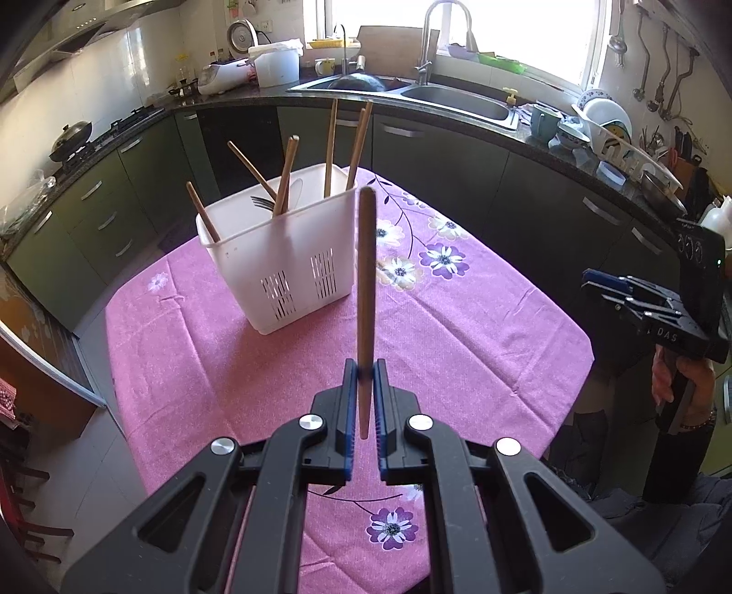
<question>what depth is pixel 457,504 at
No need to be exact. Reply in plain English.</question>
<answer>Depth: 5 cm.</answer>
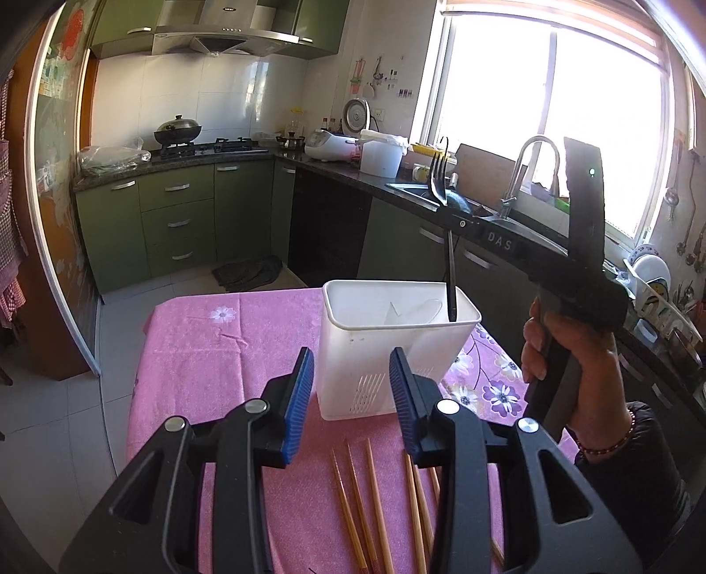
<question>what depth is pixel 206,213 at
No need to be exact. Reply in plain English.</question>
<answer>Depth: 145 cm.</answer>
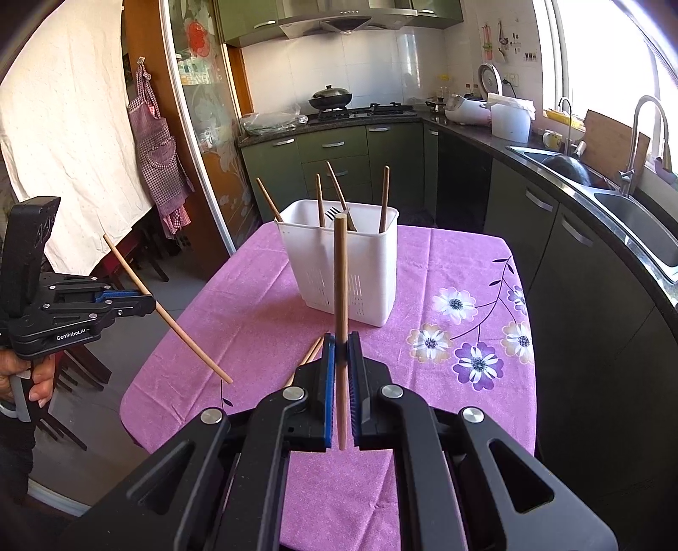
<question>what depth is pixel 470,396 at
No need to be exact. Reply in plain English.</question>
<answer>Depth: 26 cm.</answer>
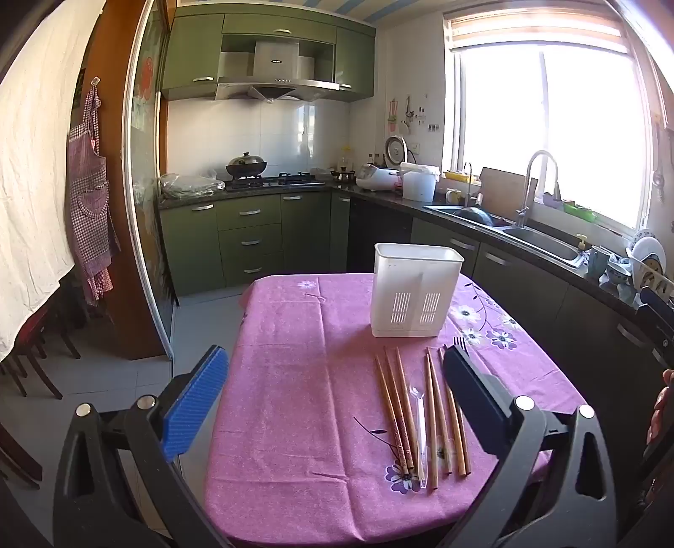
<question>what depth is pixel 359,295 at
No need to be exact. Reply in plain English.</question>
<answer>Depth: 59 cm.</answer>
